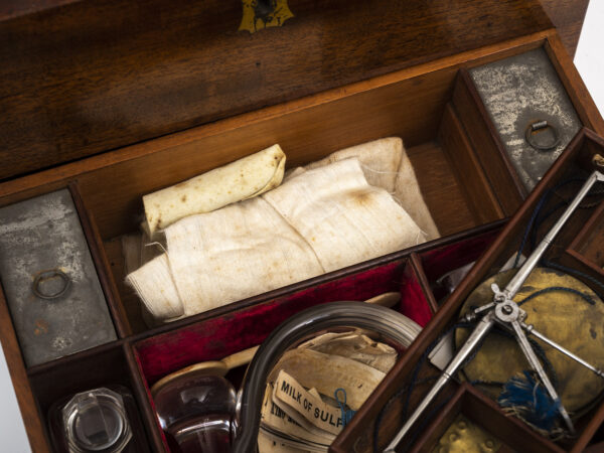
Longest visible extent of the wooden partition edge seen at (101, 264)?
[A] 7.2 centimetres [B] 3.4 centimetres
[A] 7.2 centimetres

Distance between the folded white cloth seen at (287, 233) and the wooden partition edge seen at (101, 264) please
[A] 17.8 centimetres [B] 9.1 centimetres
[B] 9.1 centimetres

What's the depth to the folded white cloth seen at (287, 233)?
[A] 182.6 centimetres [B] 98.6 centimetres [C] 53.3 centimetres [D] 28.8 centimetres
[C] 53.3 centimetres

